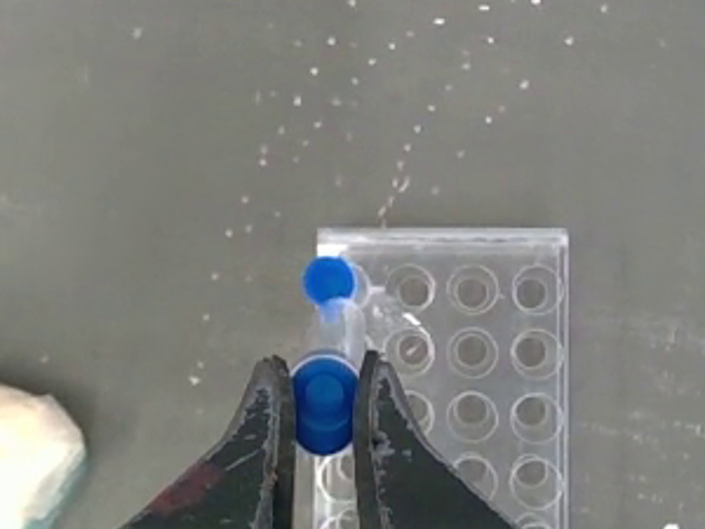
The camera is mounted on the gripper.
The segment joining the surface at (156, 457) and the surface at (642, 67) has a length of two hundred twelve millimetres.
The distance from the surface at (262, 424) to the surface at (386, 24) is two hundred twenty-nine millimetres.
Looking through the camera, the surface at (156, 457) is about three hundred nineteen millimetres away.
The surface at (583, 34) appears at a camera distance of three hundred eight millimetres.
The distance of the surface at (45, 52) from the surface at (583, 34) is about one hundred ninety millimetres.
